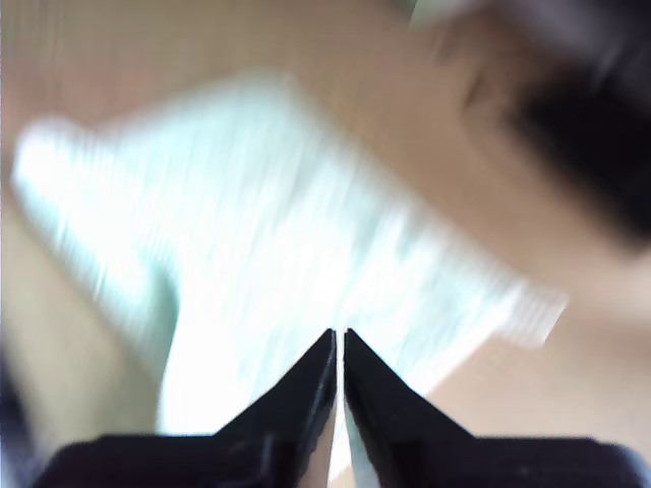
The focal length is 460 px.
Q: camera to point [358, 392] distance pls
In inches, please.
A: 3.8 inches.
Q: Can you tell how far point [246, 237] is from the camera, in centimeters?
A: 30.7 centimeters or so.
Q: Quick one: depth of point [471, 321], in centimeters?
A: Around 30.8 centimeters.
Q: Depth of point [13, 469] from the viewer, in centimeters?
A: Maybe 23.5 centimeters.
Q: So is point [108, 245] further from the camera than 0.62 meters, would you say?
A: No.
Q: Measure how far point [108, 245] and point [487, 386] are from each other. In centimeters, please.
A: The distance is about 25.6 centimeters.
